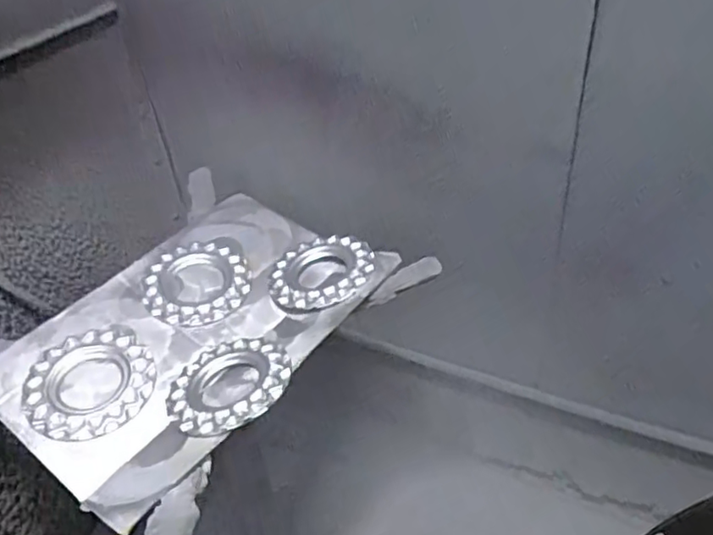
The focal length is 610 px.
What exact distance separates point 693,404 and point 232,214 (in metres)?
0.956

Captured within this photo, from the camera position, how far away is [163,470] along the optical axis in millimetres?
705

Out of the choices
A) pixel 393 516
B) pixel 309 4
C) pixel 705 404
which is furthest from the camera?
pixel 393 516

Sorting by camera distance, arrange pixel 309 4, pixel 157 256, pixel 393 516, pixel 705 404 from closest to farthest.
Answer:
pixel 309 4 < pixel 157 256 < pixel 705 404 < pixel 393 516

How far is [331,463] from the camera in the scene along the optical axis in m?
1.450

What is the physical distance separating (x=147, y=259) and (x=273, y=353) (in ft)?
1.030

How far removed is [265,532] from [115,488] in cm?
78.1

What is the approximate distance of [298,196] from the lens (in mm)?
1383

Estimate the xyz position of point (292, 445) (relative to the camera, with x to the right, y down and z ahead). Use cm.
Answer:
(-15.2, 42.5, 145.1)

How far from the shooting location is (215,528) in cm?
139.6

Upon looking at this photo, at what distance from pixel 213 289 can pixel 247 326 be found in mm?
94

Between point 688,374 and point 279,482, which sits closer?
point 688,374

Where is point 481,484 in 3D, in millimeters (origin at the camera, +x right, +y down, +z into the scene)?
(284, 493, 1383)

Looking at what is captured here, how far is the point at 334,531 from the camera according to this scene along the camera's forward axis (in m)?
1.395

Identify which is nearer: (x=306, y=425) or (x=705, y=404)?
(x=705, y=404)

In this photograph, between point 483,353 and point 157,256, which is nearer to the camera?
point 157,256

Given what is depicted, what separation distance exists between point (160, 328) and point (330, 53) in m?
0.501

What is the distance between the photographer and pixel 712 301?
3.689ft

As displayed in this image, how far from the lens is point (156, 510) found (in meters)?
0.655

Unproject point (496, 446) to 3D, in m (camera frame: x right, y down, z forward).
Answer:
(0.319, 0.408, 1.388)

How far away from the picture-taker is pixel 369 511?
4.607ft

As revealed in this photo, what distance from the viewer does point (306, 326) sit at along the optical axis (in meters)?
0.862

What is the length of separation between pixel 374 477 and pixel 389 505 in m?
0.072
